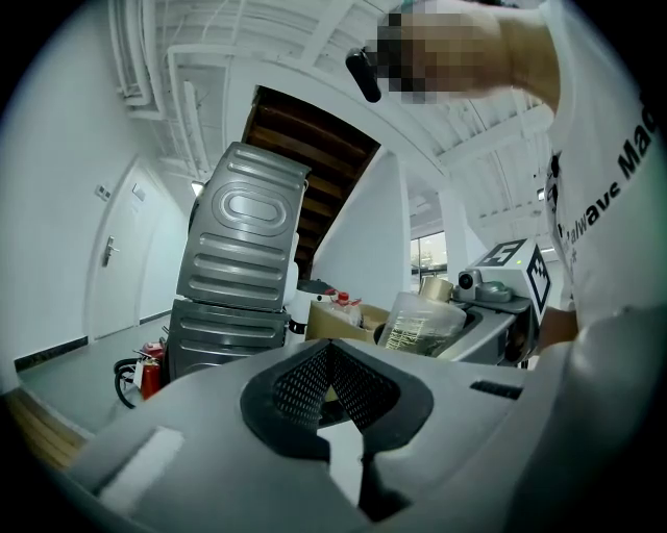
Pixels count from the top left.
<question>How far away does the surface at (268, 208) sit from the point where this was shot? Reply in plain English.</question>
<answer>That's 0.71 metres.</answer>
<question>How far away does the surface at (207, 292) sit from the point where this was shot? Reply in plain English.</question>
<answer>That's 0.54 metres.</answer>
<question>How far away does the surface at (362, 153) sit from the point where this was shot? Reply in plain English.</question>
<answer>That's 1.44 metres.</answer>
<question>How far away does the surface at (295, 322) sit from the point where this was shot? Reply in plain English.</question>
<answer>That's 1.33 metres.</answer>
